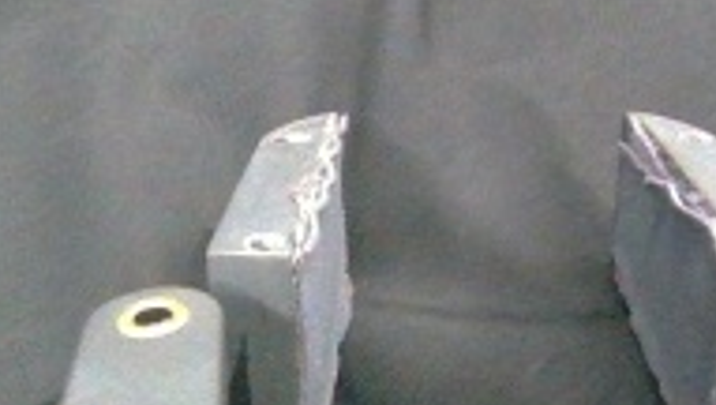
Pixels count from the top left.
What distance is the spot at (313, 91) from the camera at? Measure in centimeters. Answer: It's roughly 15.5 cm from the lens.
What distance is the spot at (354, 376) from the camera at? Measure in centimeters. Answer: It's roughly 12.5 cm from the lens.
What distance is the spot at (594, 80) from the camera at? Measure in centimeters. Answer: It's roughly 14.9 cm from the lens.
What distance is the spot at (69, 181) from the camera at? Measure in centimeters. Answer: It's roughly 16.1 cm from the lens.
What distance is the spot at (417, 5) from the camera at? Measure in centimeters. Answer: It's roughly 15.7 cm from the lens.
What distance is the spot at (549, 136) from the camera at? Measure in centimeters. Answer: It's roughly 14.0 cm from the lens.
